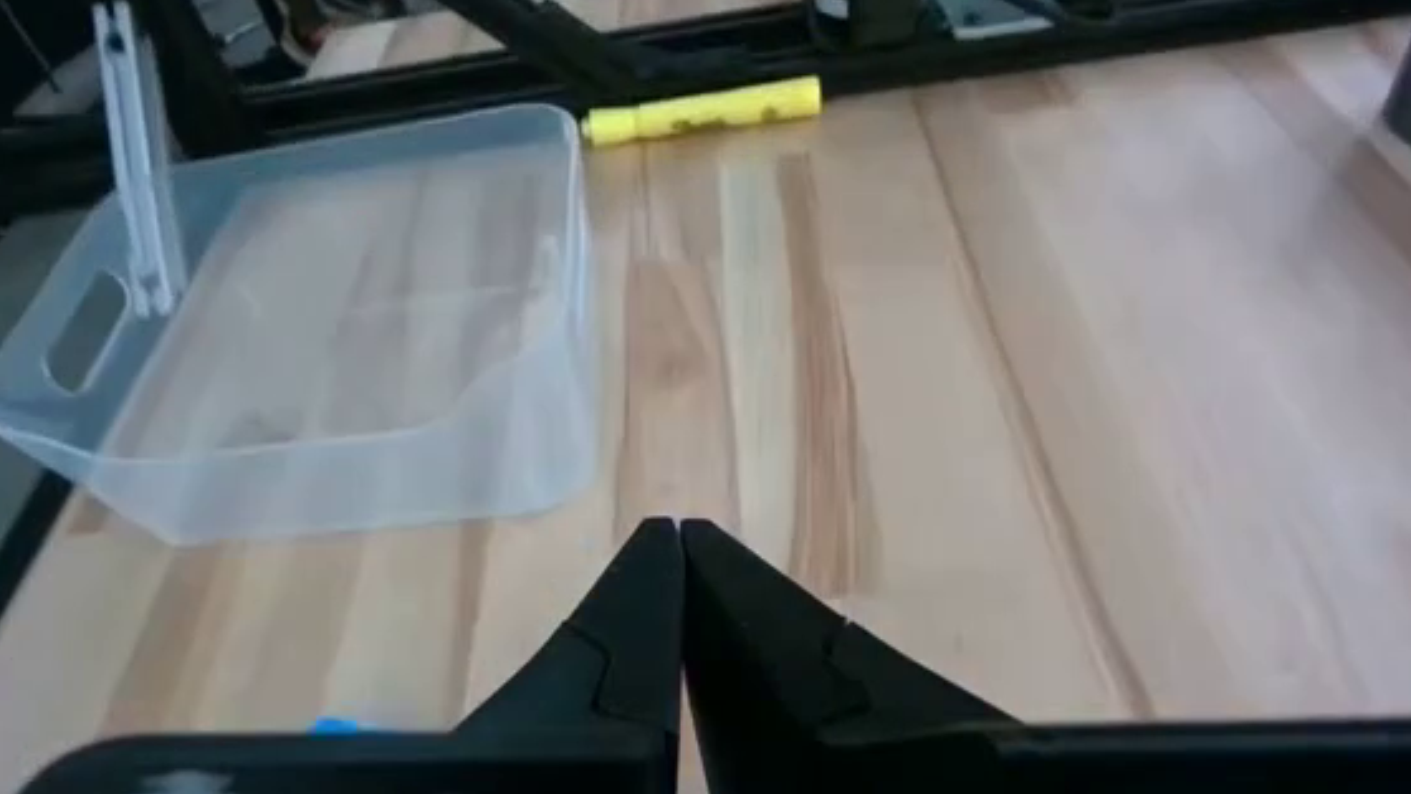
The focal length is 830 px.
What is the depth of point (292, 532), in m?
0.299
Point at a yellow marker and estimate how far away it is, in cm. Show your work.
Pixel: (785, 99)
Edge pixels: (582, 131), (820, 95)
Apparent span = √((820 - 582)² + (131 - 95)²) = 241 px
Real span ≈ 12.0 cm
Depth = focal length × real span / apparent span = 830 × 12.0 / 241 = 41.3 cm
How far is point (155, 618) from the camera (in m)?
0.291
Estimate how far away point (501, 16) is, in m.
0.398
